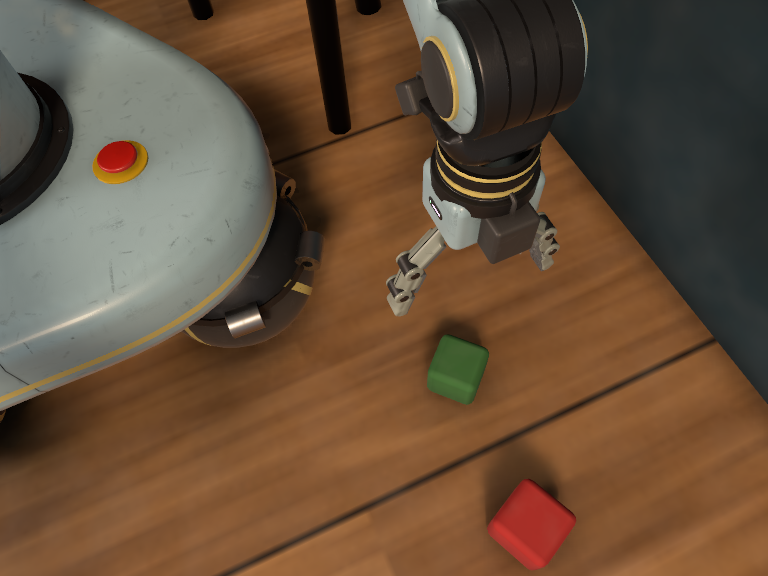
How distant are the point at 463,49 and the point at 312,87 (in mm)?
685

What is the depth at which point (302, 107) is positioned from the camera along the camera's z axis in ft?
2.931

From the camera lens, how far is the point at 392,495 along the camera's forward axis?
0.620 metres

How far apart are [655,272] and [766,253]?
0.168 m

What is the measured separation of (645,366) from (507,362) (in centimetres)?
15.5

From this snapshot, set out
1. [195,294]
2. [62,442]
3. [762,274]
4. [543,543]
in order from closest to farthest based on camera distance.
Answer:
[195,294] → [543,543] → [762,274] → [62,442]

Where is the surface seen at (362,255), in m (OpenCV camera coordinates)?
(-0.028, -0.042, 0.763)

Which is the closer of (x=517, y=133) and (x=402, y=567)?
(x=517, y=133)

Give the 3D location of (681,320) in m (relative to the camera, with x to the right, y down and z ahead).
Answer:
(0.351, 0.038, 0.700)

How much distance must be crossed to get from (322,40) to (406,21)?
311 mm

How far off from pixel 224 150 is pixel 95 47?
0.201 metres

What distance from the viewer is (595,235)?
0.762 meters

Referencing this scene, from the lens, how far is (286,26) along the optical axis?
0.984 metres

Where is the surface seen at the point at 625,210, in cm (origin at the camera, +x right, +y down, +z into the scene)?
(30.7, -9.8, 75.3)

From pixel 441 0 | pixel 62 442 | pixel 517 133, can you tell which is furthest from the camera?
pixel 62 442

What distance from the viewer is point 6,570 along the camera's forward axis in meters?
0.602

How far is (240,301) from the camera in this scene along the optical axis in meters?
0.577

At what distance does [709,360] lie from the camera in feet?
2.215

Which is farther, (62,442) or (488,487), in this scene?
(62,442)

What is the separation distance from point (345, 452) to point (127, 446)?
243mm

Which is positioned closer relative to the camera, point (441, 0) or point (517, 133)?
point (441, 0)

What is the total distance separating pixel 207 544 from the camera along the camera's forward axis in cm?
60.5

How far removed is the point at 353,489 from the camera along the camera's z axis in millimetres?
625
